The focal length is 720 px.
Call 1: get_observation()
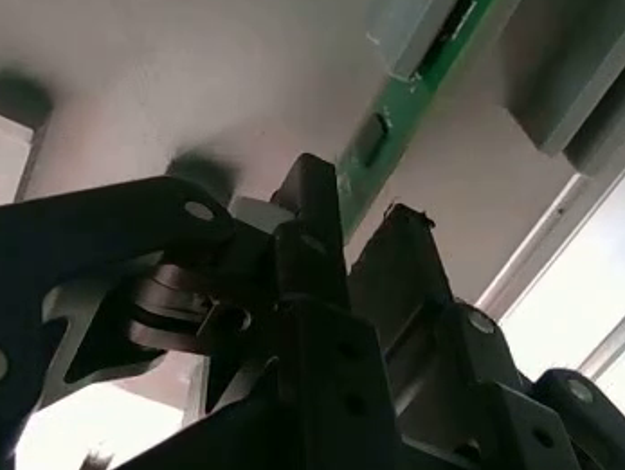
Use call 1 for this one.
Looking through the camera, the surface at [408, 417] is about 4.8 inches away.
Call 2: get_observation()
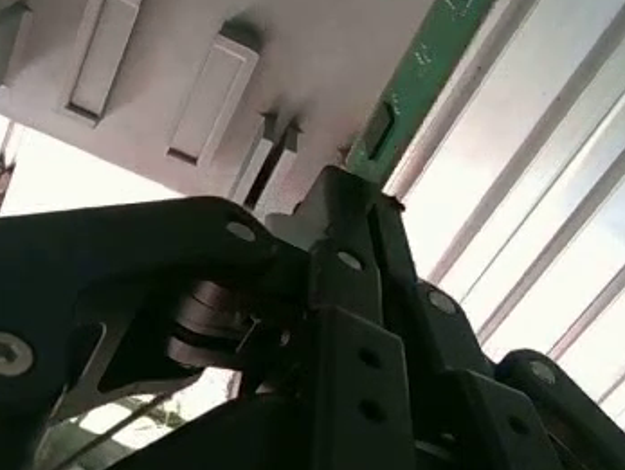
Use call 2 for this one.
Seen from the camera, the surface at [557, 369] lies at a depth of 5.0 inches.
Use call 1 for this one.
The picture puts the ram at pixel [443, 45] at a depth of 5.6 inches.
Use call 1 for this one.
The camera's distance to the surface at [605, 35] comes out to 5.6 inches.
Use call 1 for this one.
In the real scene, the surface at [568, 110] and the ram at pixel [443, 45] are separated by 1.1 inches, point to point.
